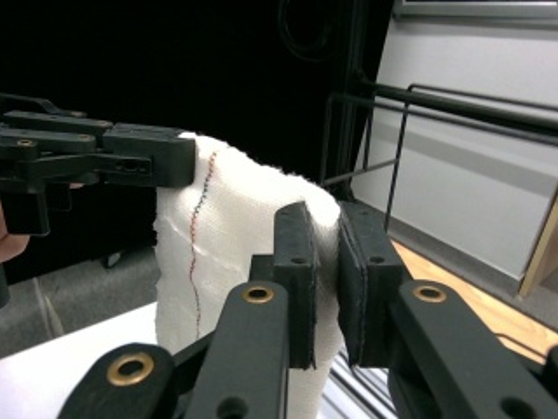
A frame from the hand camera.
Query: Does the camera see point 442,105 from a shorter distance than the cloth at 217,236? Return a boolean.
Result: False
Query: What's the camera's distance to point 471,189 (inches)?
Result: Somewhere near 55.9 inches.
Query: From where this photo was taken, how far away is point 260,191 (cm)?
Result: Roughly 13.6 centimetres.
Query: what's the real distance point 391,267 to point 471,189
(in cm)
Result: Estimated: 152.2 centimetres.
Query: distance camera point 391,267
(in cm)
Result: I'd say 7.6 centimetres.
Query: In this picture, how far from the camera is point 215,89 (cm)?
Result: It's about 132.3 centimetres away.
